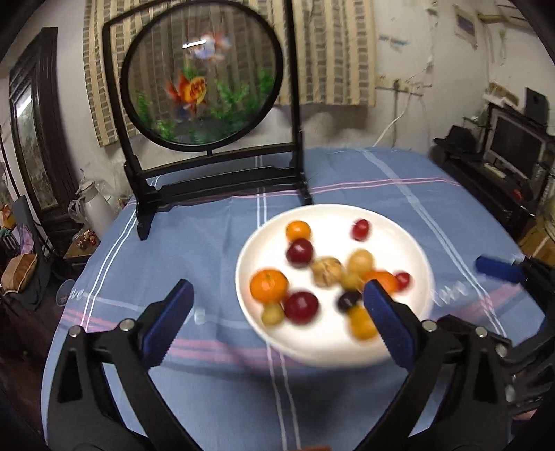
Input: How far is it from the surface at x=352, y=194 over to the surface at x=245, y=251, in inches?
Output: 9.8 inches
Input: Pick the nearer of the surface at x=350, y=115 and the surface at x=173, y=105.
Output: the surface at x=173, y=105
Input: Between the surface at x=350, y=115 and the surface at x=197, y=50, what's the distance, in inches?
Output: 35.5 inches
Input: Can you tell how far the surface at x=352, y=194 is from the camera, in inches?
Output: 16.1 inches
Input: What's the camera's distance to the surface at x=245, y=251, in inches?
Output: 11.1 inches
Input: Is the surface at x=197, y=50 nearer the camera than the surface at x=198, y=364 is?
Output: nope
